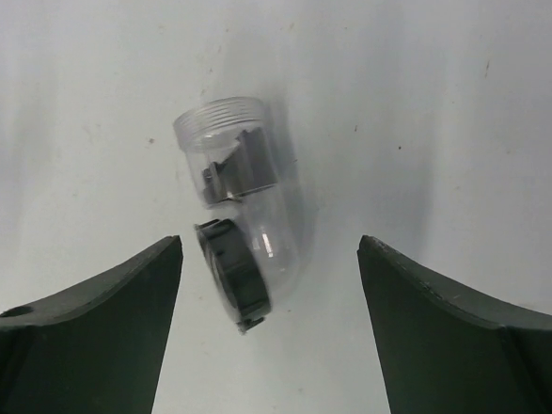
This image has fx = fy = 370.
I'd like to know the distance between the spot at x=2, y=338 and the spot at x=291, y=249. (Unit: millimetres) 194 millimeters.
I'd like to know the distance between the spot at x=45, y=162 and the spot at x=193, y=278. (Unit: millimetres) 183 millimeters.
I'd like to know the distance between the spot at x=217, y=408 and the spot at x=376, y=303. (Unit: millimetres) 192 millimeters.
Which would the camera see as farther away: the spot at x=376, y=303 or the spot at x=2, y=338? The spot at x=376, y=303.
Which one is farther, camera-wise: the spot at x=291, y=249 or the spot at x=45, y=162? The spot at x=45, y=162.
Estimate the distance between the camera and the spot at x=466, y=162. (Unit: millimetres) 200 millimeters.
